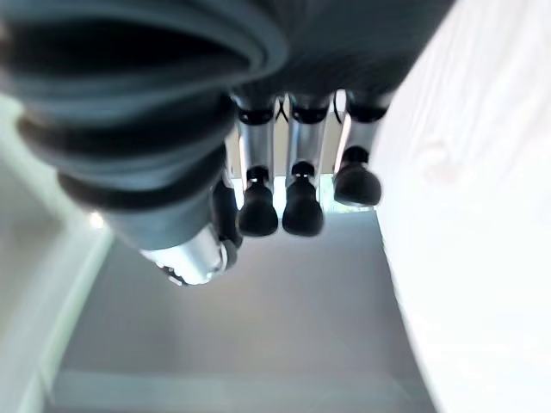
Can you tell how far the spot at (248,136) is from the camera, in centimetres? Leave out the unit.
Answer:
13.3
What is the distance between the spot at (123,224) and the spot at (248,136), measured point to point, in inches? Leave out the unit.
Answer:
3.2
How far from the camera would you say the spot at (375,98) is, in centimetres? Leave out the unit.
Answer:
9.9
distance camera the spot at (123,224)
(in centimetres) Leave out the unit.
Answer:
7.2
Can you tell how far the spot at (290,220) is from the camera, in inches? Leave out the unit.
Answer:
5.4
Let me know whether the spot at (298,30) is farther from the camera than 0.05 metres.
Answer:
yes
